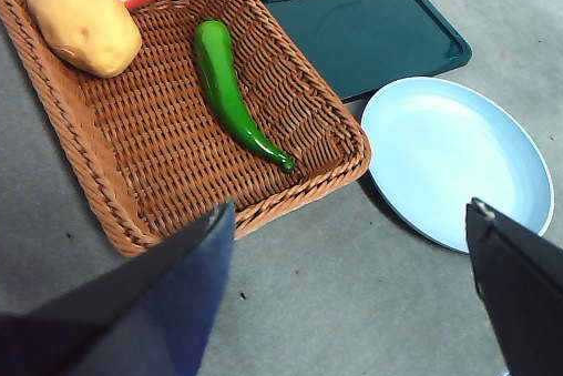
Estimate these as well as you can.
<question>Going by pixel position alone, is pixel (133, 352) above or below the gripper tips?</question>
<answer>below</answer>
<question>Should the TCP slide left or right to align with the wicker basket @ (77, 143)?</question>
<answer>left</answer>
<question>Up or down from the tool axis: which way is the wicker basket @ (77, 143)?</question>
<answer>down</answer>
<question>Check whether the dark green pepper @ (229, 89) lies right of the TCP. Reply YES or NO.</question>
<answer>NO</answer>
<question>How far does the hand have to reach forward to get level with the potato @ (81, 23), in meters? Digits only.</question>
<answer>0.254</answer>
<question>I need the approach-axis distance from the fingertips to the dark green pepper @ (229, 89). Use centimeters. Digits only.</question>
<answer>27.9</answer>
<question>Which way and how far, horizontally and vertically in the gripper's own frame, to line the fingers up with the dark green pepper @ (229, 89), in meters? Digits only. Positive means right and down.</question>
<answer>-0.100, 0.053</answer>
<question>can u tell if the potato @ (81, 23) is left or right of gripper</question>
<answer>left</answer>
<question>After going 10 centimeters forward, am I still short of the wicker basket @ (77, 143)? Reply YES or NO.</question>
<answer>YES</answer>
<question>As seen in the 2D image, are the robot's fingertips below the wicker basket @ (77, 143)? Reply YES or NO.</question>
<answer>YES</answer>
